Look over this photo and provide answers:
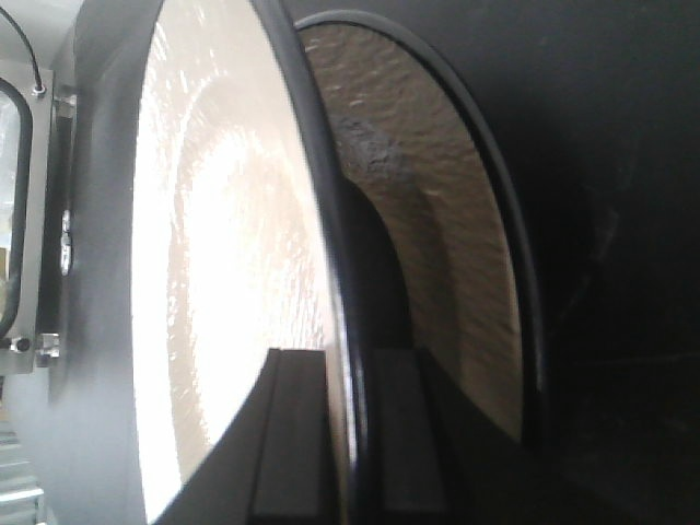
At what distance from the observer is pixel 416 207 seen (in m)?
0.160

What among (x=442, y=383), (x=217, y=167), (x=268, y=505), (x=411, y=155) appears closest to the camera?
(x=268, y=505)

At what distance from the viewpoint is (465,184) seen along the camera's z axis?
0.453 feet

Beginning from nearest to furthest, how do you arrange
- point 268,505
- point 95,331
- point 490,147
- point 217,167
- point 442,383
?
1. point 268,505
2. point 442,383
3. point 490,147
4. point 217,167
5. point 95,331

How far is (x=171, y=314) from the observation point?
9.73 inches

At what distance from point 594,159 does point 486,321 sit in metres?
0.070

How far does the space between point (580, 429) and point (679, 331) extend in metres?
0.041

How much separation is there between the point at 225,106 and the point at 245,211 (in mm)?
39

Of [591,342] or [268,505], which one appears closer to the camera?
[268,505]

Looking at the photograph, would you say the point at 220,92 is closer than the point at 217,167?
Yes

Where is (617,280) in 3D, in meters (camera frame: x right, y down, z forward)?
(0.077, 0.010, 0.158)

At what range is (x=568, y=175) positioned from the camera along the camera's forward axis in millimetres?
173

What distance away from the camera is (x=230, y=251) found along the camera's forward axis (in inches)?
8.11

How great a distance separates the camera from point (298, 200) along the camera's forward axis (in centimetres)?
15.6

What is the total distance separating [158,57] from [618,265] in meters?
0.164

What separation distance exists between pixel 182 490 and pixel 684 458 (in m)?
0.130

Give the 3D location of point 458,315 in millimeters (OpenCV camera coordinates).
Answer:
(29, 18, 143)

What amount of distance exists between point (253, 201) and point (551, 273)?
10.0cm

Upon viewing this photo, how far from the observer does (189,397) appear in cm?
23.5

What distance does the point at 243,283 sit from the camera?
0.660 ft

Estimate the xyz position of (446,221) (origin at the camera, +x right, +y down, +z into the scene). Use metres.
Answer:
(0.026, -0.007, 0.147)

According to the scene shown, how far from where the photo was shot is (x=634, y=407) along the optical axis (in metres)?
0.151
